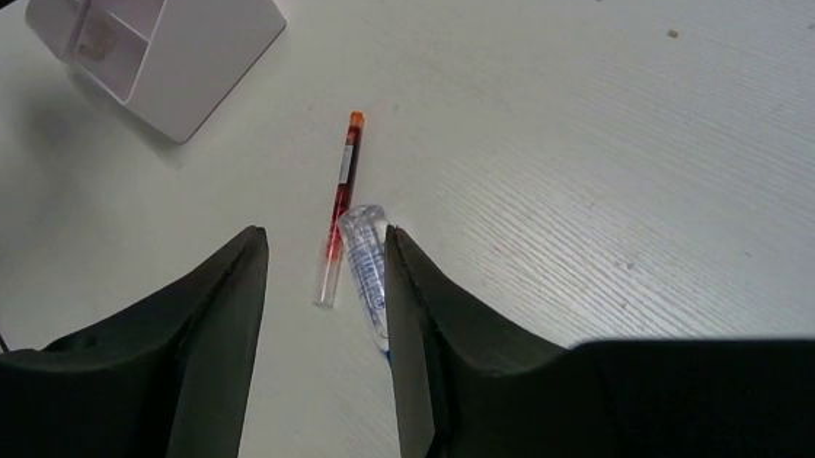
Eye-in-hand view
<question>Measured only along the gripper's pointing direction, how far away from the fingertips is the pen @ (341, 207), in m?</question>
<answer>~0.152 m.</answer>
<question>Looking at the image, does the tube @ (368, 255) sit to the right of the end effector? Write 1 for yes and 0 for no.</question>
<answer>1</answer>
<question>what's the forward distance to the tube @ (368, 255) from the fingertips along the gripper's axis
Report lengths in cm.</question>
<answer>~10.3 cm.</answer>
